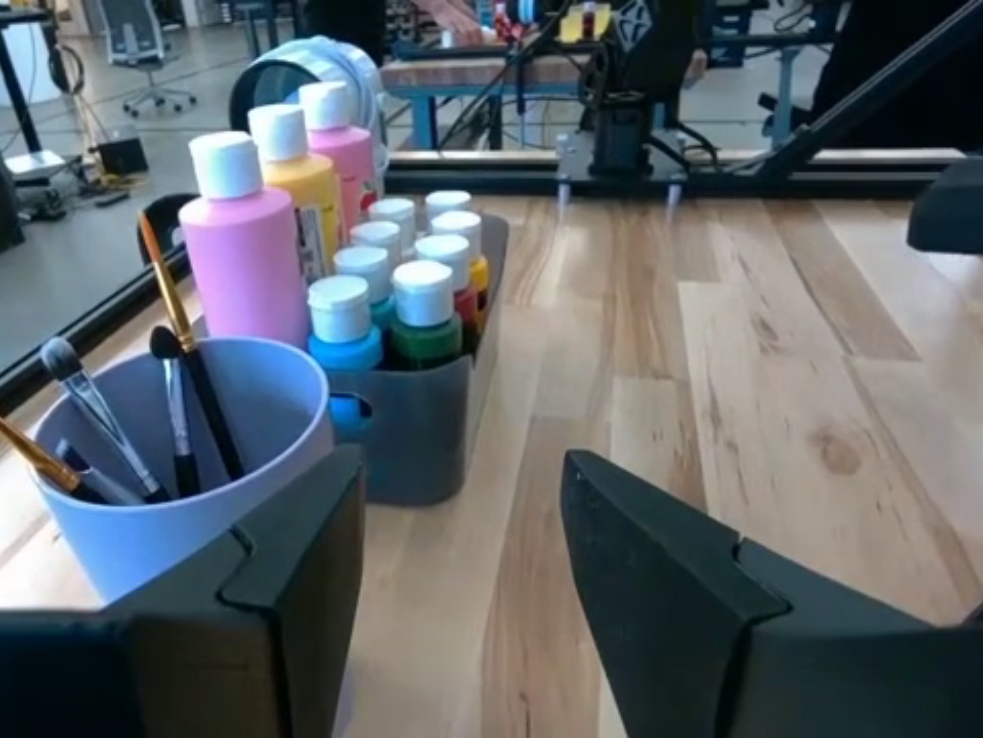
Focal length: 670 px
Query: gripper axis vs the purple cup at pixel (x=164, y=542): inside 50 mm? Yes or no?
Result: no
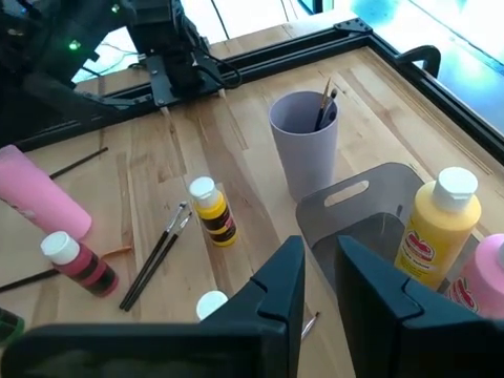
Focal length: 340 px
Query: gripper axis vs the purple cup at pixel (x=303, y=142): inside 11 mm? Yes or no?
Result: no
